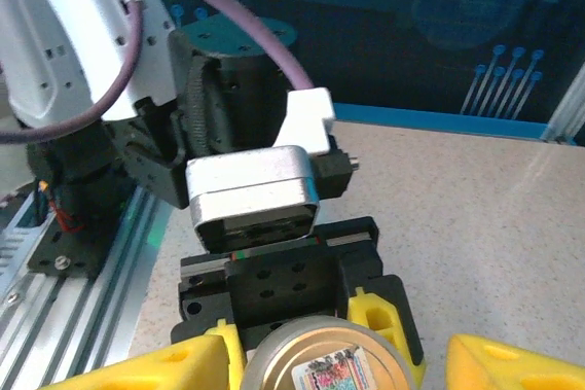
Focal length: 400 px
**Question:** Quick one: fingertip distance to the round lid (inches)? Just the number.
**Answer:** 0.3

